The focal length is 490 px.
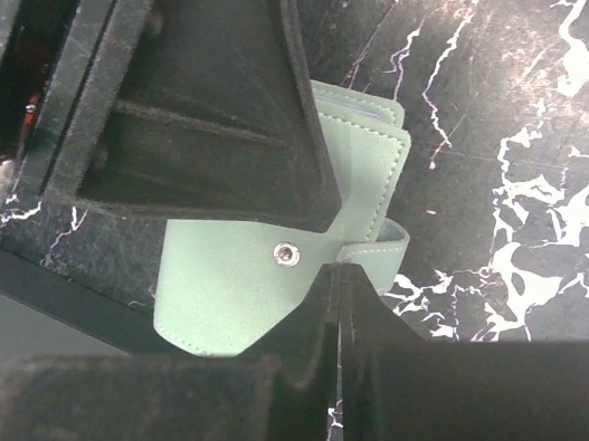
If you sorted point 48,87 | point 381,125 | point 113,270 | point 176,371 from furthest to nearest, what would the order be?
point 113,270, point 381,125, point 48,87, point 176,371

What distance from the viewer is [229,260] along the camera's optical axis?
0.17m

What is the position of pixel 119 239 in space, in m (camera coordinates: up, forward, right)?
(-0.008, 0.220, -0.076)

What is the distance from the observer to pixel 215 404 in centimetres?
4.1

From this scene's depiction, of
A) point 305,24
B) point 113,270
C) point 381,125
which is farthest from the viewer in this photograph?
point 113,270

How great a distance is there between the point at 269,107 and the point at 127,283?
13.8cm

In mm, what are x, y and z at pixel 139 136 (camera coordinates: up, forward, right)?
(18, 110, -34)

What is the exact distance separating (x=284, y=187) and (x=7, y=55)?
72 mm

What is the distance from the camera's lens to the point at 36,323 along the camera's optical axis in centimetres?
21.4

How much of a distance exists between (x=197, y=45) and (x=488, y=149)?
10.7 cm

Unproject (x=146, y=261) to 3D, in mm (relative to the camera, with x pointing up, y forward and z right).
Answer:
(-18, 220, -64)

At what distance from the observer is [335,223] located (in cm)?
15.9

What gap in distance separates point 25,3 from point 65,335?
0.17m

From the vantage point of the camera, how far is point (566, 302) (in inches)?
6.79

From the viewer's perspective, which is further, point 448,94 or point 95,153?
point 448,94

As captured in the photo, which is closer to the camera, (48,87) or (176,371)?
(176,371)

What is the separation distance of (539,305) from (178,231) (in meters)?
0.14

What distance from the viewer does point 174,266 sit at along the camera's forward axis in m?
0.18

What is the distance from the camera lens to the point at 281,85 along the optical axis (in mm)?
118

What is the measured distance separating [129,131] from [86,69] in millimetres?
21

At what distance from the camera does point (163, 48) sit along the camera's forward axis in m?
0.10

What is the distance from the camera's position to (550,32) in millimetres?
147

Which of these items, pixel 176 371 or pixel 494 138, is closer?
pixel 176 371
